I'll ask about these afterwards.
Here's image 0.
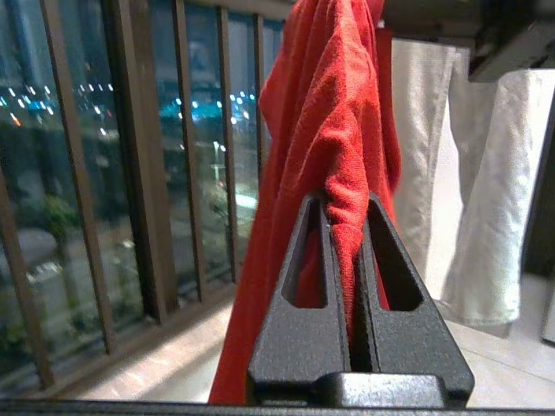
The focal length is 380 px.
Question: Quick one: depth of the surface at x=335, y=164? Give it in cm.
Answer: 12.3

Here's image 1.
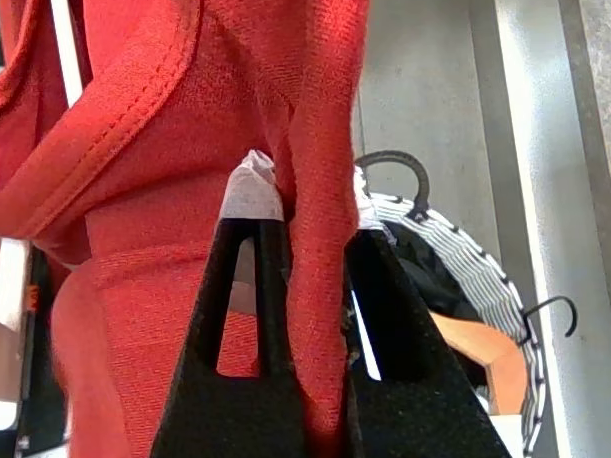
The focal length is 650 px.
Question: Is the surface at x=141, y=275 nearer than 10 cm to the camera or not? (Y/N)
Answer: N

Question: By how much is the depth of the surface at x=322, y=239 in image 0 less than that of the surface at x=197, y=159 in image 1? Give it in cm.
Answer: 4.9

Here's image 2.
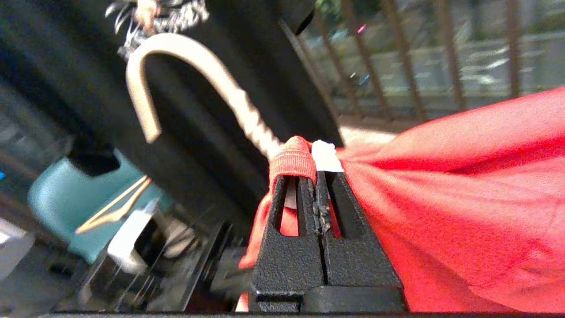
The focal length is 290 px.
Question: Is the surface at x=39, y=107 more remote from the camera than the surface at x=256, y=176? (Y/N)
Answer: N

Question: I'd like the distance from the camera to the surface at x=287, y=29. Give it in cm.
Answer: 52.4

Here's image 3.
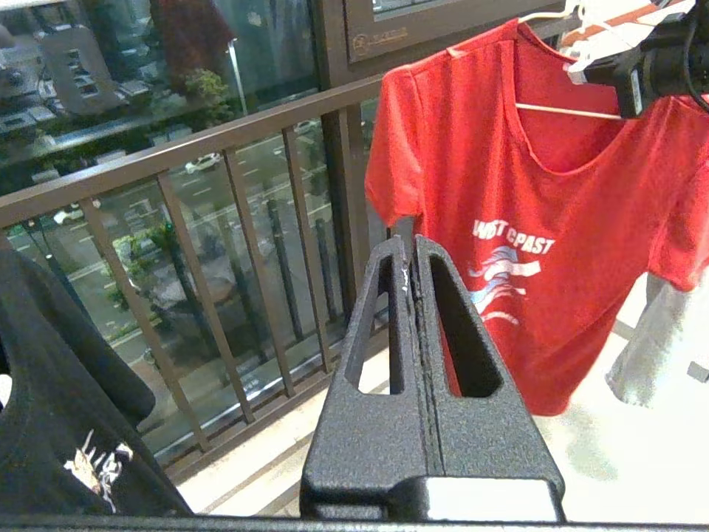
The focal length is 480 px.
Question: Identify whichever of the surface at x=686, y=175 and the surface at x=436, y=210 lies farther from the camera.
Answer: surface at x=436, y=210

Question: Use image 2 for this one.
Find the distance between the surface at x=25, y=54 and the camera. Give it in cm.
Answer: 38.3

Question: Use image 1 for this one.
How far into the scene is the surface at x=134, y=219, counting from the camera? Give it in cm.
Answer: 16.6

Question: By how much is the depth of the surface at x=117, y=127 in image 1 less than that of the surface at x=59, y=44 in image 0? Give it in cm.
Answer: 57.5

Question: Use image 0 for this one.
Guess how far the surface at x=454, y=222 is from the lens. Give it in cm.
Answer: 81.7

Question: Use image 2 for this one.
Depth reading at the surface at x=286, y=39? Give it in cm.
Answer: 53.1

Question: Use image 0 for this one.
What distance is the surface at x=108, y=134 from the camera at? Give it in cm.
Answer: 84.6

